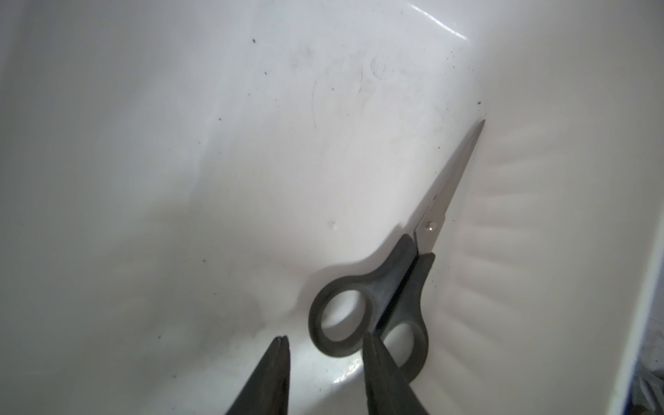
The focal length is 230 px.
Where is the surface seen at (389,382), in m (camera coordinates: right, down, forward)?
(0.018, 0.046, 0.067)

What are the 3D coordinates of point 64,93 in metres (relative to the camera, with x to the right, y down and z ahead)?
(-0.106, -0.045, 0.093)

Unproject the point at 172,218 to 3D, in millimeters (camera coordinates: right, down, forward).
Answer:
(-67, 2, 99)

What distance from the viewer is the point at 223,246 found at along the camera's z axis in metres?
0.10

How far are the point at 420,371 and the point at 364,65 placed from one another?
148 mm

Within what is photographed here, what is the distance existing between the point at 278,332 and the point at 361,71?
125mm

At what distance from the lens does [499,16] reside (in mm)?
126

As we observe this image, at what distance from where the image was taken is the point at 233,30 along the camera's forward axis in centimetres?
10.5

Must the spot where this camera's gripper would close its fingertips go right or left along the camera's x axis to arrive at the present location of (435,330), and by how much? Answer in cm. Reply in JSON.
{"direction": "right", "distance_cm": 5.6}

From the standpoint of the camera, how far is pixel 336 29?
0.371 feet

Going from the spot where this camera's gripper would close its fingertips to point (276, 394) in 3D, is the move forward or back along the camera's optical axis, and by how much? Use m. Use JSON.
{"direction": "back", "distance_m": 0.024}

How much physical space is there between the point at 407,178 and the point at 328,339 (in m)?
0.08

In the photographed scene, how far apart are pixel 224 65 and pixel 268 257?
0.08 meters

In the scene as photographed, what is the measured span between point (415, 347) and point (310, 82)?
135 millimetres

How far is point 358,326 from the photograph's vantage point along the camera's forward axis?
11.5cm

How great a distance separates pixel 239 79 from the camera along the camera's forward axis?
105 mm

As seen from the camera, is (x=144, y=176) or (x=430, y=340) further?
(x=430, y=340)

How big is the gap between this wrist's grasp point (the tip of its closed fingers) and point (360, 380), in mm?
37

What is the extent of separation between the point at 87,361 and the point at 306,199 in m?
0.11

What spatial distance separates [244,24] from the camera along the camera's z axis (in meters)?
0.11

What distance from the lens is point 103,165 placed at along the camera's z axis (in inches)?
3.77

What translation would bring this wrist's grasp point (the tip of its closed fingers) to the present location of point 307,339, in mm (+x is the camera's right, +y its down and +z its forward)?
(-10, 6, 16)

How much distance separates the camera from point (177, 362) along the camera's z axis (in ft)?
0.34
